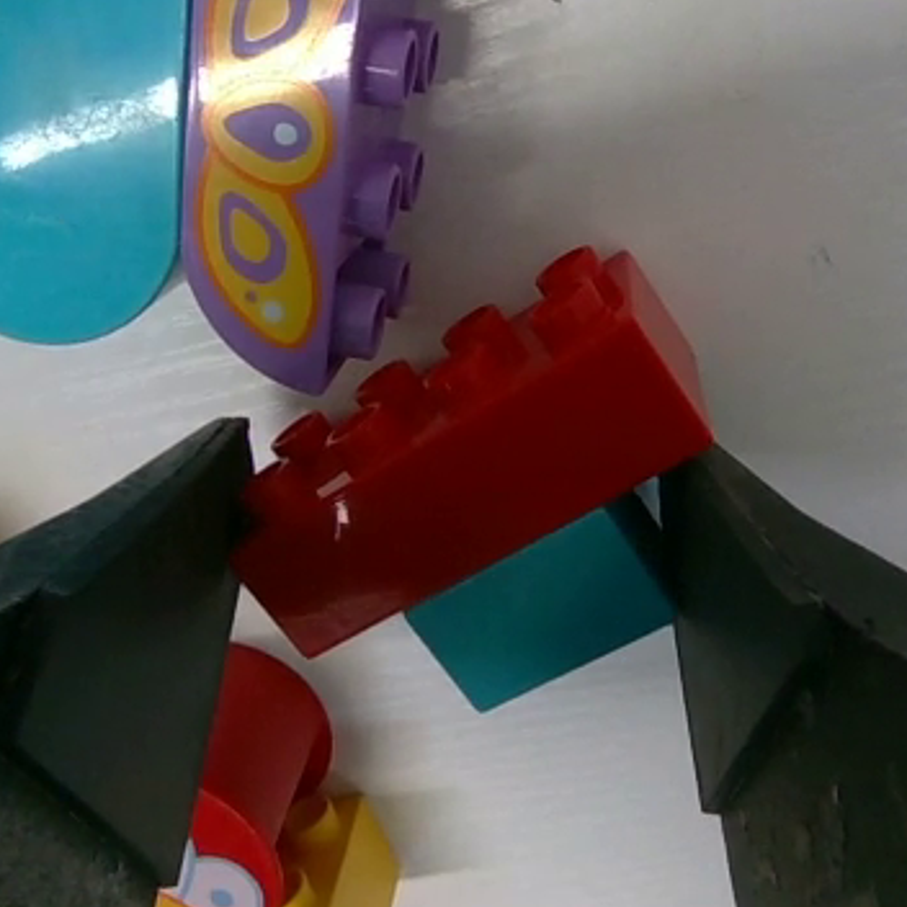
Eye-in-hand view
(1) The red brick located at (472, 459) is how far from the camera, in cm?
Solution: 12.2 cm from the camera.
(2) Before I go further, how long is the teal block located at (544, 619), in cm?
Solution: 3.3 cm.
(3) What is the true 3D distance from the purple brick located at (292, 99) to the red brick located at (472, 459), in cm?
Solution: About 4.7 cm apart.
